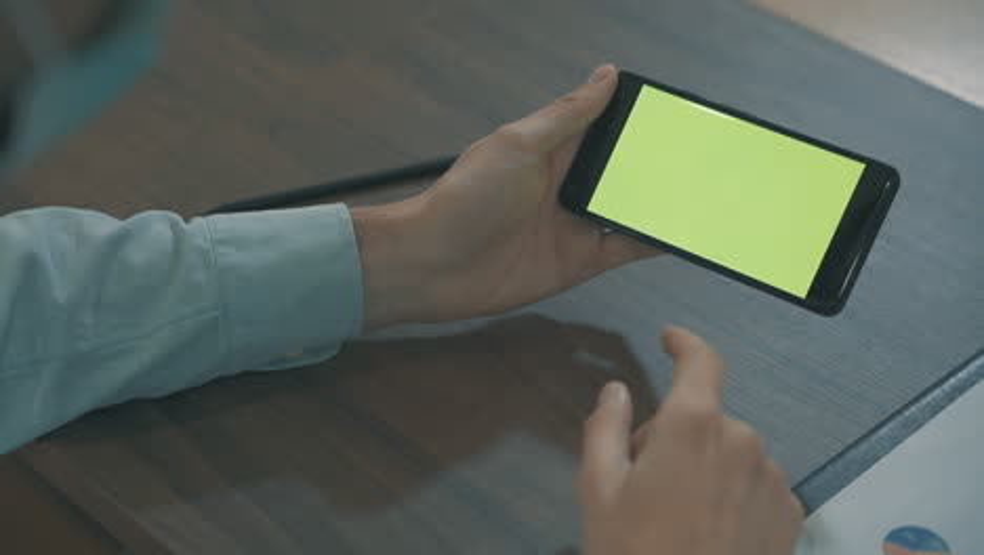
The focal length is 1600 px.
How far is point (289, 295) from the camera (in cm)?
79.5
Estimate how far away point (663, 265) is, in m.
0.848
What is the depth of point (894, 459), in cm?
76.9
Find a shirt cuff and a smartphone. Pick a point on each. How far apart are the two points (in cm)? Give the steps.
Shirt cuff: at (287, 284), depth ≈ 79.3 cm
Smartphone: at (732, 194), depth ≈ 80.8 cm
Gap across the image ≈ 22.7 cm
Depth gap = 80.8 - 79.3 = 1.5 cm
Straight-line distance = √(gap across the image² + depth gap²) = √(22.7² + 1.5²) = 22.7 cm
